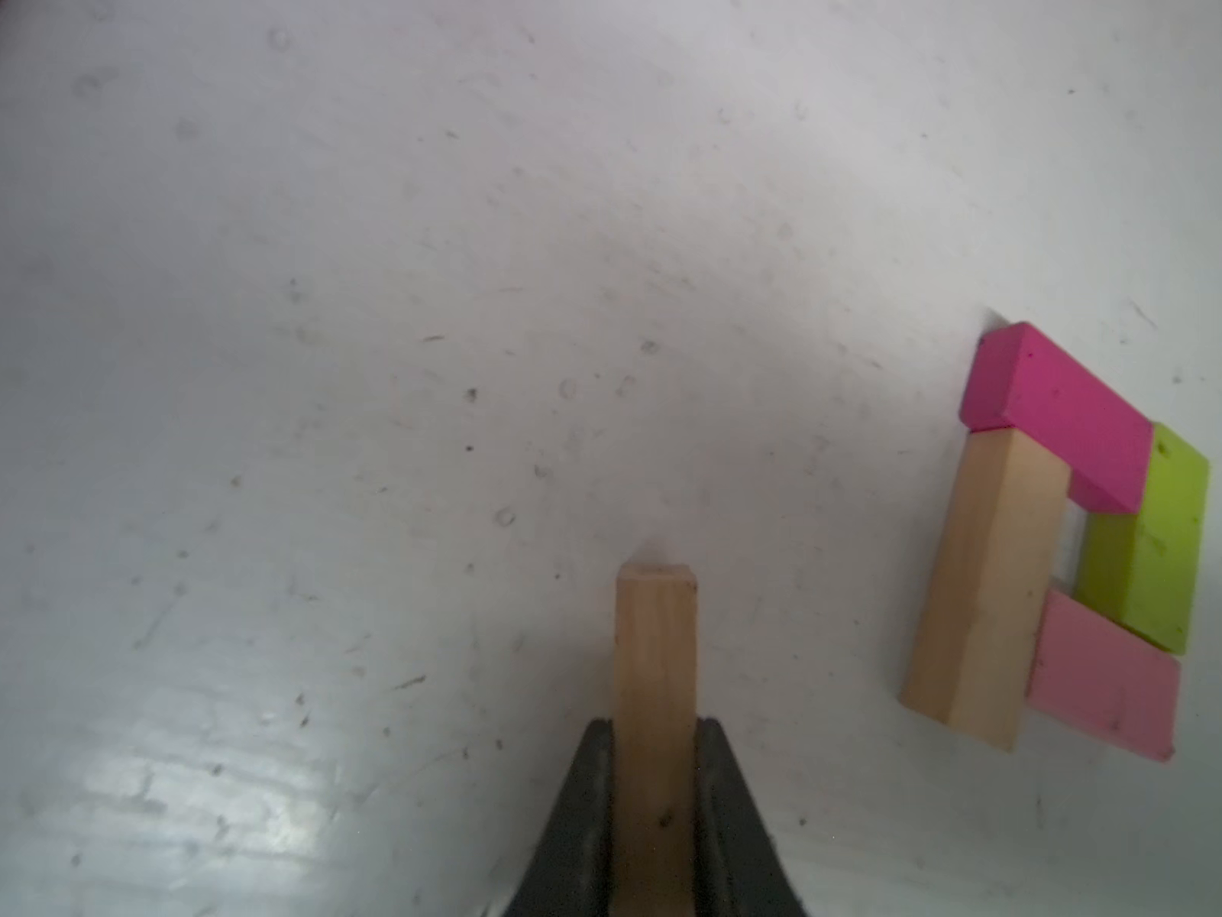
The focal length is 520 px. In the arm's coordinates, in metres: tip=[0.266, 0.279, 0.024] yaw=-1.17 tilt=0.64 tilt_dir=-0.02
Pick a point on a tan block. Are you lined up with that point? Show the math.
Tan block: at (654, 636)
Where the gripper would land if lowered straight down: (655, 746)
Error right in the picture ~ -0.003 m
Error up in the picture ~ 0.020 m
Picture right, in the arm's axes = (cos(yaw), sin(yaw)) = (cos(-1.17), sin(-1.17)) = (0.390, -0.921)
Picture up, in the arm's axes = (-sin(yaw), cos(yaw)) = (0.921, 0.390)
Move = error right * picture right + error up * picture up = -0.003 * (0.390, -0.921) + 0.020 * (0.921, 0.390) = (0.017, 0.011) m
New position = tip + move = (0.266, 0.279) + (0.017, 0.011) = (0.283, 0.290) m
Distance to move = sqrt(0.017**2 + 0.011**2) = 0.02025 m
Lined up (within 0.02 m)? 0.02025 >= 0.02, so no
